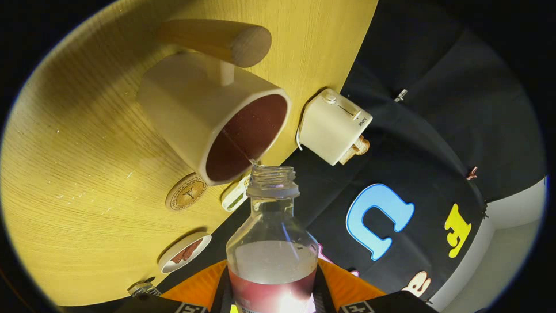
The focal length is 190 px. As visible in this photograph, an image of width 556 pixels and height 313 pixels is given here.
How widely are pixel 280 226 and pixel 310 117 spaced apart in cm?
41.8

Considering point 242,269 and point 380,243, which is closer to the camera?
point 242,269

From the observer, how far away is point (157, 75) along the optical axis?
0.307 feet

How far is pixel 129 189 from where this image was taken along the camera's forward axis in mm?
157

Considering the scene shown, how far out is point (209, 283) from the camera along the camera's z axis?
8.3 cm

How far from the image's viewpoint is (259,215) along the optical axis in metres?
0.102

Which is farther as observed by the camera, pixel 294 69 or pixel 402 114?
pixel 402 114

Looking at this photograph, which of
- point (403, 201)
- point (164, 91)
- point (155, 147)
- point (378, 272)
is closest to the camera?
point (164, 91)

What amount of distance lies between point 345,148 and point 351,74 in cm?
74.8

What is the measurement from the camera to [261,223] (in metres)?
0.099

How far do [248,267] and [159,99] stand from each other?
0.120 m

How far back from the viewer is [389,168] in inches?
30.07

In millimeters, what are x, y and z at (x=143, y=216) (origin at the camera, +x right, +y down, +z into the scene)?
(-188, 87, 201)

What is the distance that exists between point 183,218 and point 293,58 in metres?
0.384

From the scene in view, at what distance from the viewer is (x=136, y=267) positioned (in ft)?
0.764

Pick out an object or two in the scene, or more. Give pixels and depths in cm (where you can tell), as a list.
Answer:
- coaster (186,192): 26.6 cm
- worktop (75,197)
- small white round dish (185,253)
- bottle (271,255): 8.8 cm
- cup (216,114): 7.1 cm

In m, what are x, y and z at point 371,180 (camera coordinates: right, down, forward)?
(0.403, 0.106, 0.736)

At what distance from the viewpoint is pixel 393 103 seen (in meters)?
0.898
